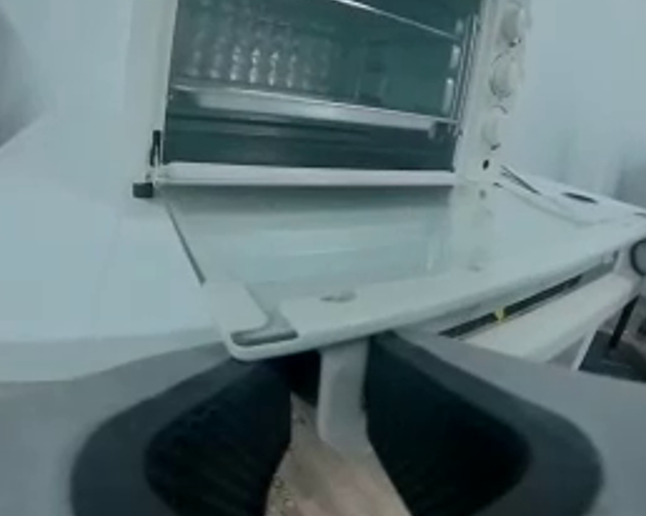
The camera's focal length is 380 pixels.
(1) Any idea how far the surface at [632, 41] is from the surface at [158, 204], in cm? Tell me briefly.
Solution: About 233.7 cm, straight-line.
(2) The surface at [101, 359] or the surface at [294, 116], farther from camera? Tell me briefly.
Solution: The surface at [294, 116], by depth.
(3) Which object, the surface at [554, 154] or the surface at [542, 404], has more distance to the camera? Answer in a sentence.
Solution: The more distant is the surface at [554, 154].
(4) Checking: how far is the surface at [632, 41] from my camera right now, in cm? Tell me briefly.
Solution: Roughly 141.5 cm from the viewpoint.
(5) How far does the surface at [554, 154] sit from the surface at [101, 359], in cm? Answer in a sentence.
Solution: My estimate is 164.3 cm.
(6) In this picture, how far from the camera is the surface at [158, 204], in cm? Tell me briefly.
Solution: 28.7 cm.
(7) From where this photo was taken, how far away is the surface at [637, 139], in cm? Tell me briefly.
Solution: Approximately 184.5 cm.
